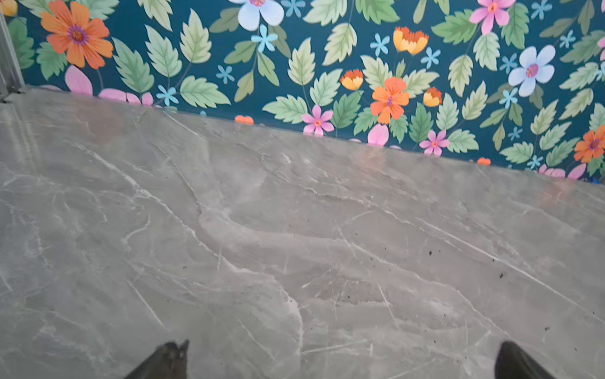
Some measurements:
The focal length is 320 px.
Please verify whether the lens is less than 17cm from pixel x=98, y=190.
nope

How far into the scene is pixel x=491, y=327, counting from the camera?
32.6cm

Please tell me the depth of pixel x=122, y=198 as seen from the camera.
37.9cm

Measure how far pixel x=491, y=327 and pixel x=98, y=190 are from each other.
45.7cm

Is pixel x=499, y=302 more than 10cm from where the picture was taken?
yep

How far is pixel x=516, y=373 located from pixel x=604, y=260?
55.8cm

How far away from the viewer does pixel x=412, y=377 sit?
27.8cm

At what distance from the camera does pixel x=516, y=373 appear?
8.3cm

